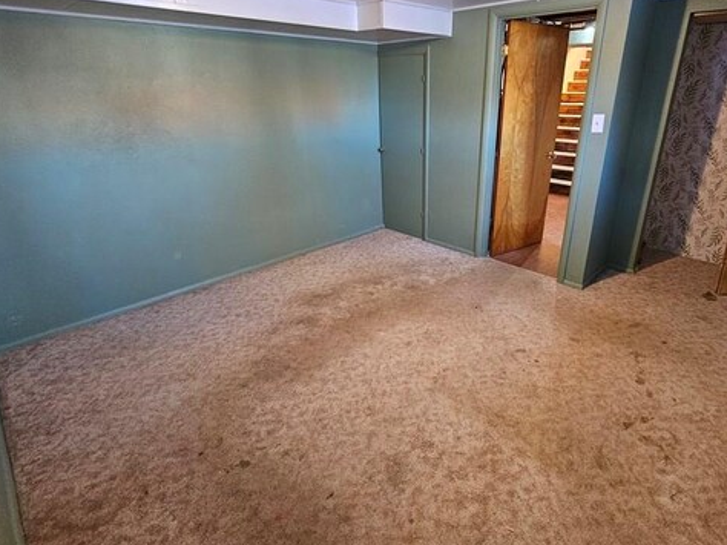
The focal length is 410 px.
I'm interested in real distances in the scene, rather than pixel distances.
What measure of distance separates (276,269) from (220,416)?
186 cm

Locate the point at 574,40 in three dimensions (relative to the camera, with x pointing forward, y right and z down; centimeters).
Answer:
(576, 316, -346)

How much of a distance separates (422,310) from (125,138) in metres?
2.35

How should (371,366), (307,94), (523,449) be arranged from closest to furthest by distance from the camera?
(523,449), (371,366), (307,94)

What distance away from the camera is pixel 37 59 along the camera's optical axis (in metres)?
2.57

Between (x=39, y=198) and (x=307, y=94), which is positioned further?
(x=307, y=94)

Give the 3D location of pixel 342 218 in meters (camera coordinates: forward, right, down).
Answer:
(4.38, -0.19, -0.57)

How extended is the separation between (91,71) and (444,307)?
2747mm

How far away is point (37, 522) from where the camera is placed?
1749 mm

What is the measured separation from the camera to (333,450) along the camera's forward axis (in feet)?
6.33

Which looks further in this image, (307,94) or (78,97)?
(307,94)

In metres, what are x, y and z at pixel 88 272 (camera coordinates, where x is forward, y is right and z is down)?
(3.06, -1.84, -0.01)

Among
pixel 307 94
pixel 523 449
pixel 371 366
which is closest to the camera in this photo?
pixel 523 449

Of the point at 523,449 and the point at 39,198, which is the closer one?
the point at 523,449

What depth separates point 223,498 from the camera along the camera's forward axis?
5.80 feet

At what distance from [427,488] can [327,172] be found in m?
3.09

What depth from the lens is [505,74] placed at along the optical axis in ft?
10.7

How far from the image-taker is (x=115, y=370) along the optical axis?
8.54 ft

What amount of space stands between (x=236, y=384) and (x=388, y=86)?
313 cm

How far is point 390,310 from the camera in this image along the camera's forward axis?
120 inches

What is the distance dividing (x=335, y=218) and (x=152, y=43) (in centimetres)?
205

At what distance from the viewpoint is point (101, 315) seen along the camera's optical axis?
3.18 metres

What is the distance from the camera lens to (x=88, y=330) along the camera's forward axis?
3046mm
